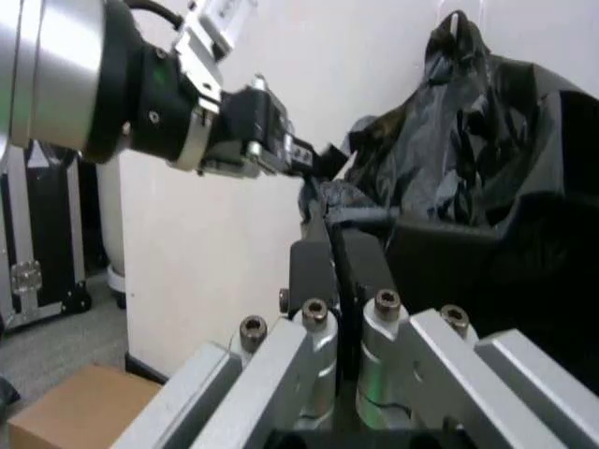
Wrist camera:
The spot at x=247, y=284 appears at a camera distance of 24 inches.
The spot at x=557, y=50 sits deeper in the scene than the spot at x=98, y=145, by 8 inches.
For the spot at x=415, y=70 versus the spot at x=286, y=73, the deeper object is the spot at x=286, y=73.
